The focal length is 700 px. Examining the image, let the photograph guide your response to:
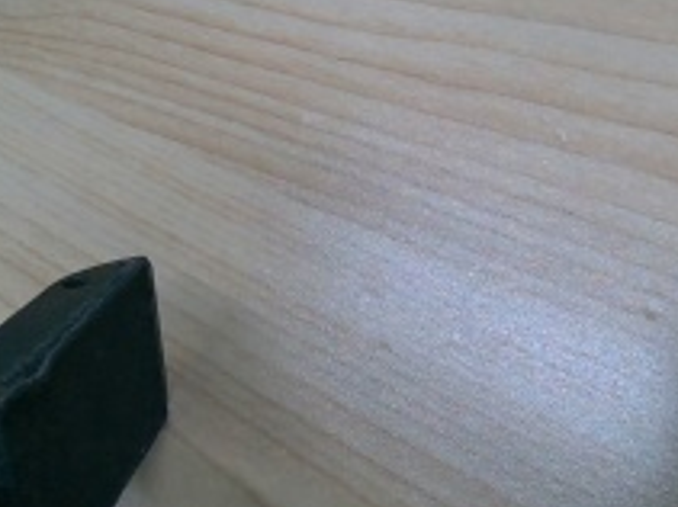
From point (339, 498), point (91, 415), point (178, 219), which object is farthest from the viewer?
point (178, 219)

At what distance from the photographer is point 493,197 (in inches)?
4.54

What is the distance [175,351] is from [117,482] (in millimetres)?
30

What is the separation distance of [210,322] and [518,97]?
0.067 m

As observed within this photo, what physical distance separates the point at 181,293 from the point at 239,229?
0.014 meters

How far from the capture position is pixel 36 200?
0.399 feet

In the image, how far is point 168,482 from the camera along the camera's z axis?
99 millimetres

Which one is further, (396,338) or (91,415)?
(396,338)

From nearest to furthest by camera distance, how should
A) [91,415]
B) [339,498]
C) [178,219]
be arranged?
[91,415]
[339,498]
[178,219]

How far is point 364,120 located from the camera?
4.90 inches

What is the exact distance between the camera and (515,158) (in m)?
0.119

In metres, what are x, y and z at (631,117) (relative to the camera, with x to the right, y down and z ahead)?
(0.052, -0.024, 0.121)

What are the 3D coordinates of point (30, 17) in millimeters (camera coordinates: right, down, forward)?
(-59, -45, 141)

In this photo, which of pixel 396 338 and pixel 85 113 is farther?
pixel 85 113

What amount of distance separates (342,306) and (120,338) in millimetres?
37

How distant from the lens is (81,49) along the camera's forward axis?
0.136 meters

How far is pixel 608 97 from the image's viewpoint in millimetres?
123

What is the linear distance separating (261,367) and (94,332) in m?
0.034

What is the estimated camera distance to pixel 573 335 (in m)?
0.104

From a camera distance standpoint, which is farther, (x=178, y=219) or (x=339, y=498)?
(x=178, y=219)

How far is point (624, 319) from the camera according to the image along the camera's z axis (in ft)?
0.341

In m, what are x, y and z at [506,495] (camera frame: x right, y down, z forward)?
(0.023, 0.034, 0.094)

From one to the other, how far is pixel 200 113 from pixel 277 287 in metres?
0.037
